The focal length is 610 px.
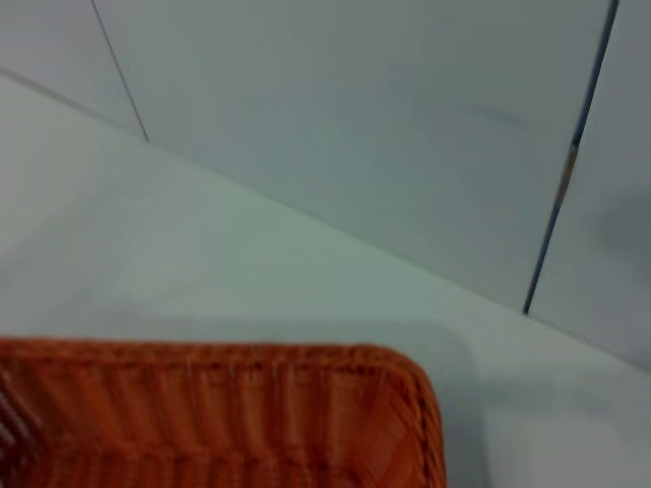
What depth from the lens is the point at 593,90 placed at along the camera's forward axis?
305mm

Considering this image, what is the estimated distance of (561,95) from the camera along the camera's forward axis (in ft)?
1.040

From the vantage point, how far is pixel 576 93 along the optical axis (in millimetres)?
312

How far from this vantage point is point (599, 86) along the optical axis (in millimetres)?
302

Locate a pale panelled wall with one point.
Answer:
[407, 132]

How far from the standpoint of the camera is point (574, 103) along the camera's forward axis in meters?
0.316
